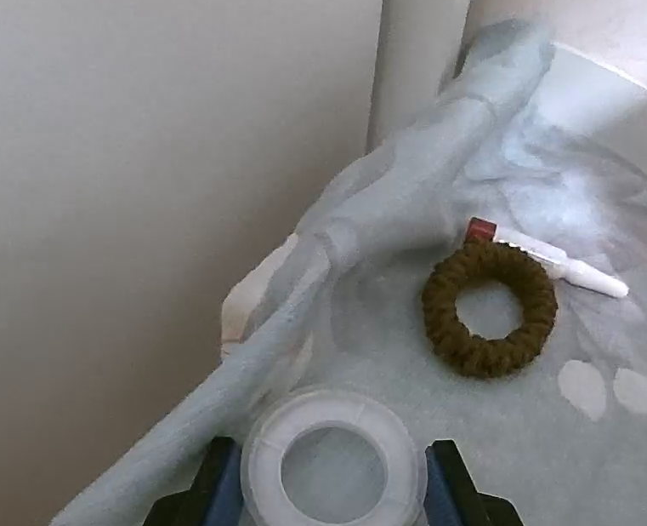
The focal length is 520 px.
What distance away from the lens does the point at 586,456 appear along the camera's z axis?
0.16 meters

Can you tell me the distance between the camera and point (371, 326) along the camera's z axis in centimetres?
18.0

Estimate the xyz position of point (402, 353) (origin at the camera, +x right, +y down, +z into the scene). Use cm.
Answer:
(2.7, 3.1, 17.6)

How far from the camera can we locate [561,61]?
24.5 centimetres

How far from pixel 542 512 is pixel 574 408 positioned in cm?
4.4

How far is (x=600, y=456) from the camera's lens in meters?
0.16

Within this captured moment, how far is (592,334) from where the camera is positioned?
187mm

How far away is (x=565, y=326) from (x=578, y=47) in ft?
0.51

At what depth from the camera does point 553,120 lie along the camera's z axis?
26.0 cm

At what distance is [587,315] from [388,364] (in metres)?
0.09

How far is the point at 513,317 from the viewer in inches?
7.24

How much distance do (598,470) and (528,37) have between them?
0.683ft

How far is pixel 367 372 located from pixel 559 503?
0.261 feet

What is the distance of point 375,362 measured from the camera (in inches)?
6.82

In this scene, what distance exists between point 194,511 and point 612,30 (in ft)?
0.90

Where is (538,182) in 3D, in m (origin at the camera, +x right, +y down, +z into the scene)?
(0.103, -0.042, 0.238)

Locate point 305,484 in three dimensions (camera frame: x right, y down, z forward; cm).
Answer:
(-0.6, 6.6, 14.6)

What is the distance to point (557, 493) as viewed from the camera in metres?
0.15
